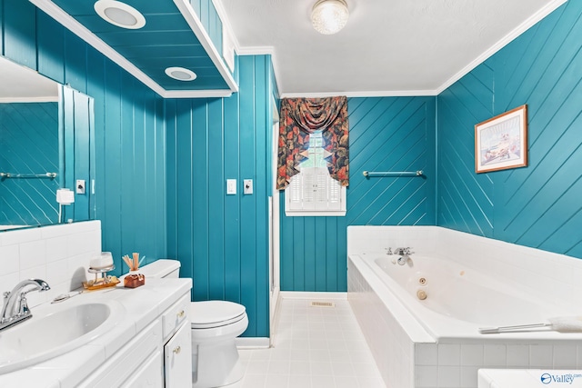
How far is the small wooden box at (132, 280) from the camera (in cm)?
137.5
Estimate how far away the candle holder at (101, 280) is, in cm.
138.5
